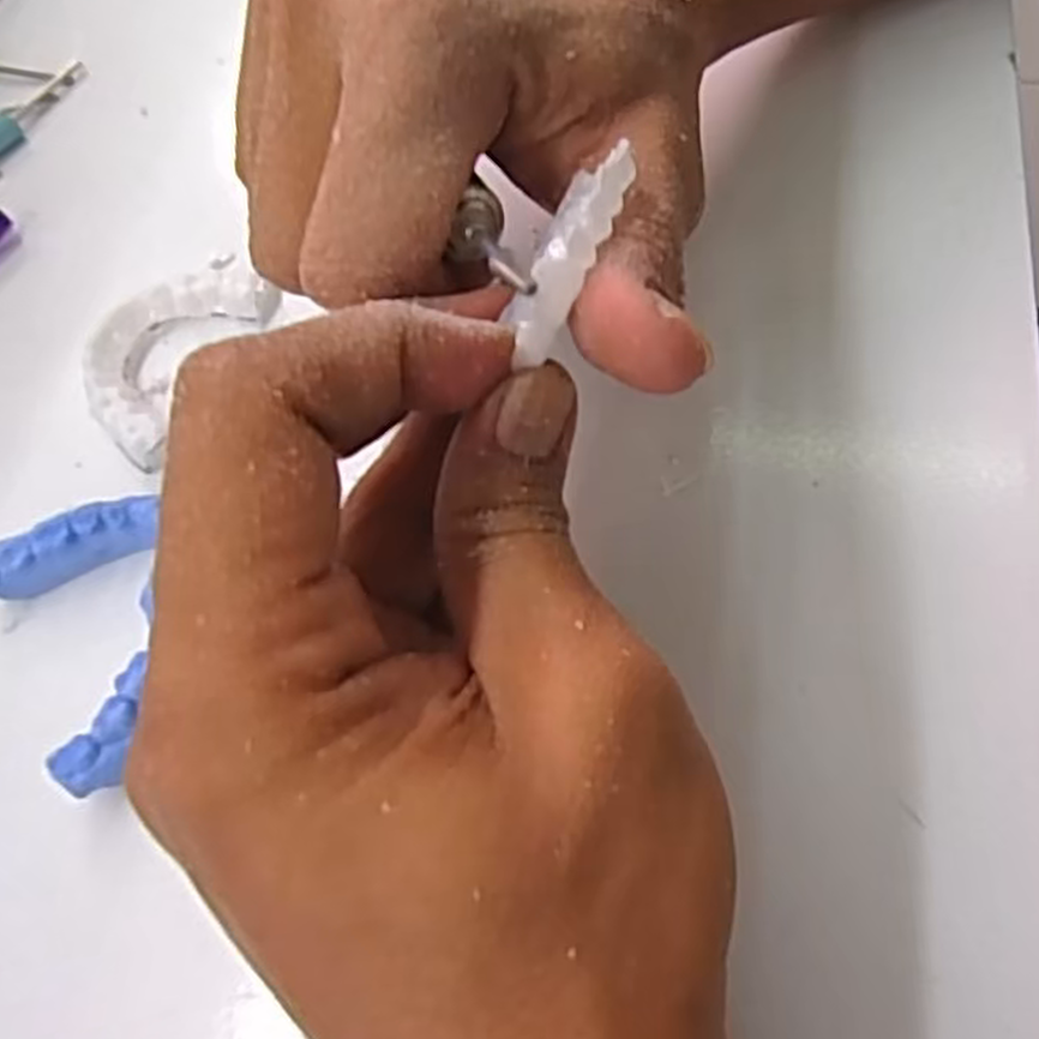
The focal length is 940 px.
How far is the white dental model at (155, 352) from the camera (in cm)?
26.3
